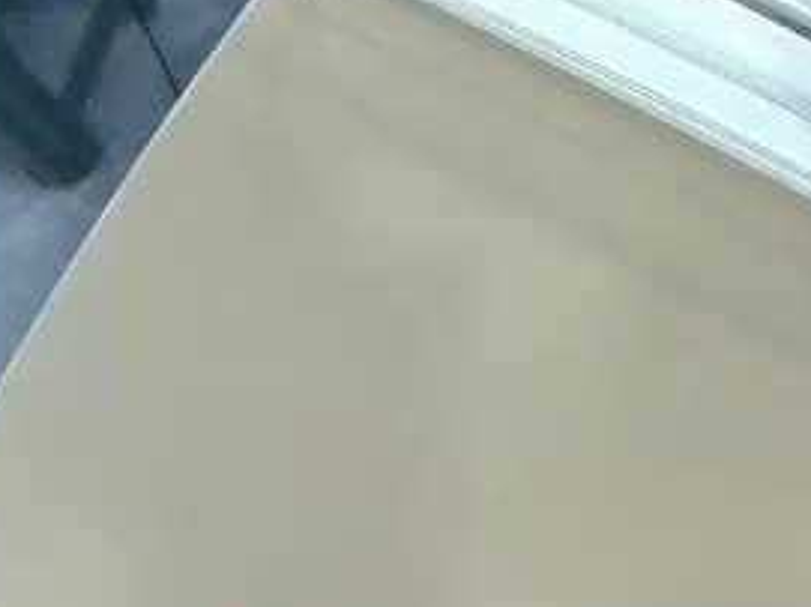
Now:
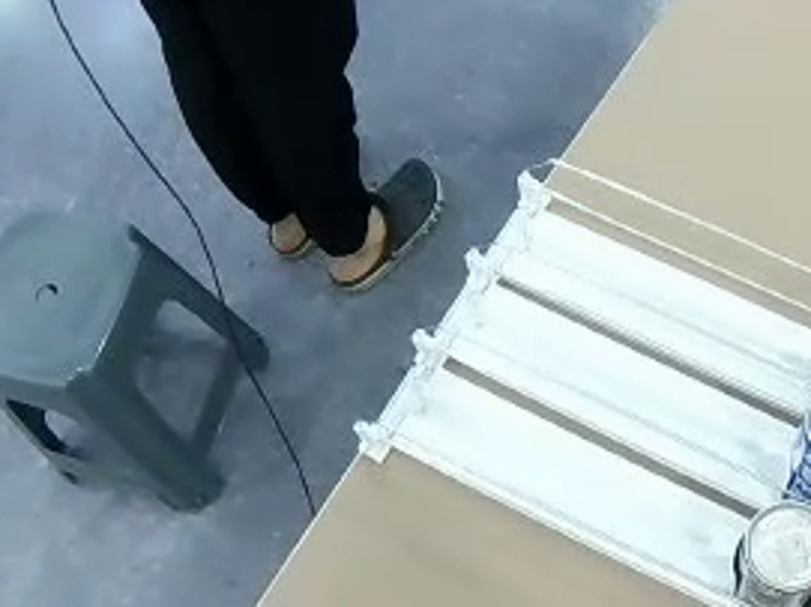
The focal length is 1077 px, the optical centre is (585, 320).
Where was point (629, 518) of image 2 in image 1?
[701, 64]
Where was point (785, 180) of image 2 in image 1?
out of view
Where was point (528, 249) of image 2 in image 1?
out of view
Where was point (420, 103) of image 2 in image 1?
out of view
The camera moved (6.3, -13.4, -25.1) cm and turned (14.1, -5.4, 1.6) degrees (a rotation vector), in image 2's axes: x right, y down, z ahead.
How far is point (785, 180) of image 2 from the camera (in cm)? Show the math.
Same point in image 1: out of view, so can't triangulate
Estimated depth: about 83.4 cm
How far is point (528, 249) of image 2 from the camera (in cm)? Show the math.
Same point in image 1: out of view, so can't triangulate
Estimated depth: about 81.2 cm
